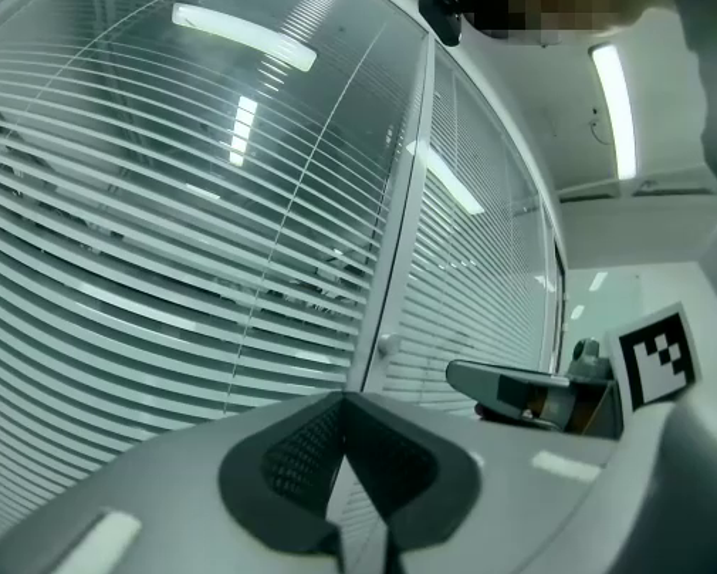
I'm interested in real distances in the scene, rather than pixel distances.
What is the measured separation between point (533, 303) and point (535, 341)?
0.676ft

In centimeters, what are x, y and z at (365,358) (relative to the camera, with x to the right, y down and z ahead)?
(1.0, 9.7, 28.1)

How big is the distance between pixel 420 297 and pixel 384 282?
0.372 ft

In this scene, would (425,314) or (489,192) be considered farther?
(489,192)

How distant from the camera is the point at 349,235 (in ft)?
0.971

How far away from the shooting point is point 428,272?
0.402 meters

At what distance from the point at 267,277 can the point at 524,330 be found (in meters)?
0.979

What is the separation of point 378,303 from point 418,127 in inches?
14.64

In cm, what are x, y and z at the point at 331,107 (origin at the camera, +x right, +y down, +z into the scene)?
(-4.0, -29.2, 28.7)

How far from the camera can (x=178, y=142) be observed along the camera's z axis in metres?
0.167

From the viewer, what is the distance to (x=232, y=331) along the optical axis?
20.1cm

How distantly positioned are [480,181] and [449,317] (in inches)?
18.75

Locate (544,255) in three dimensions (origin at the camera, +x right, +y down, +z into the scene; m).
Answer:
(1.142, -0.199, 1.089)

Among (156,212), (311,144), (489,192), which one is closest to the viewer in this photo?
(156,212)

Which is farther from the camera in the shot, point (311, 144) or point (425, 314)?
point (425, 314)

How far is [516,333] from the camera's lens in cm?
69.6

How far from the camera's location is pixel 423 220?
404 millimetres

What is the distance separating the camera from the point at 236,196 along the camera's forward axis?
20.9 cm

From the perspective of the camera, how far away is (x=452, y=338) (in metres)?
0.442

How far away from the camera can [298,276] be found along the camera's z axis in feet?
0.809

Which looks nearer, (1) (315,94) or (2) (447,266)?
(1) (315,94)

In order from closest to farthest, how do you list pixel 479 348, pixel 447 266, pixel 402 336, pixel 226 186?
pixel 226 186 < pixel 402 336 < pixel 447 266 < pixel 479 348

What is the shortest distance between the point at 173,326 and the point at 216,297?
0.171ft
